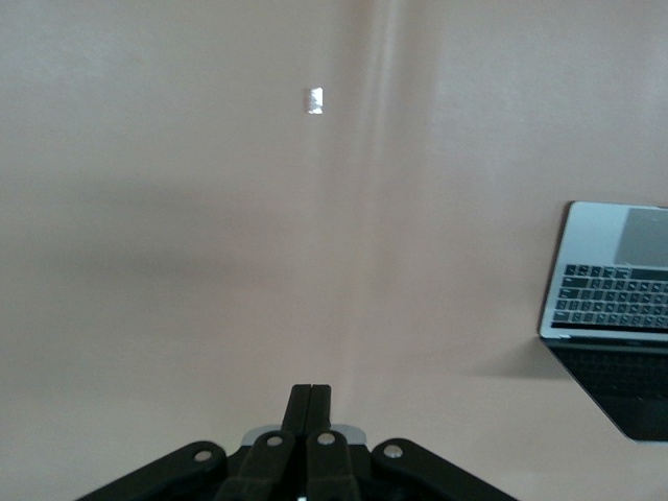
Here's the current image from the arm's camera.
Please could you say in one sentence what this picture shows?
The picture shows a view past a black gripper onto a pale surface with a small shiny piece and part of an open laptop on it.
How far into the scene is the laptop at (611, 303), counting from the camera in millimetres? Just the number.
598
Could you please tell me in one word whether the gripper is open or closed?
Closed
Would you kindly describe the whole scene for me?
A black gripper reaches in from the bottom edge over a plain, pale surface. An open laptop with a silver body and dark keys is partly visible at the right edge. A small, shiny, silvery piece lies by itself towards the top of the view.
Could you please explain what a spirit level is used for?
A spirit level is used to check whether a surface is perfectly horizontal or vertical.
